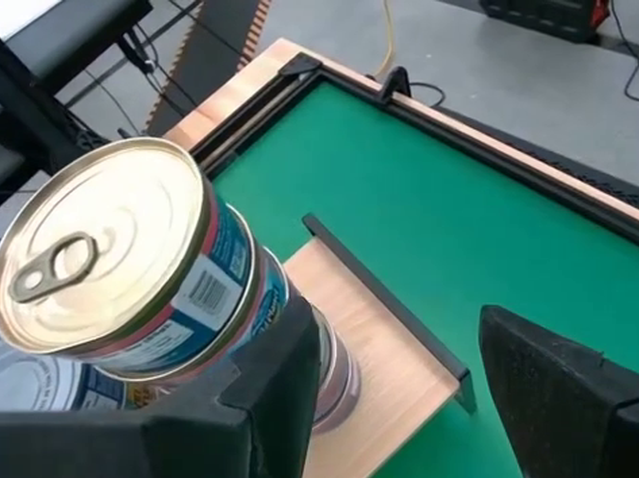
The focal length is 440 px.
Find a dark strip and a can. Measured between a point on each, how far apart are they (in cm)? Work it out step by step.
Dark strip: pixel (399, 309), depth ~ 34.7 cm
Can: pixel (119, 272), depth ~ 14.7 cm
Offset in the image plane ~ 11.9 cm
Depth offset = 34.7 - 14.7 = 20.0 cm
Straight-line distance = sqrt(offset in the image plane**2 + depth offset**2) = sqrt(11.9**2 + 20.0**2) = 23.3 cm
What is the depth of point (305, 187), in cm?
68.6
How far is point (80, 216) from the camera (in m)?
0.17
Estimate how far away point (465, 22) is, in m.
2.21
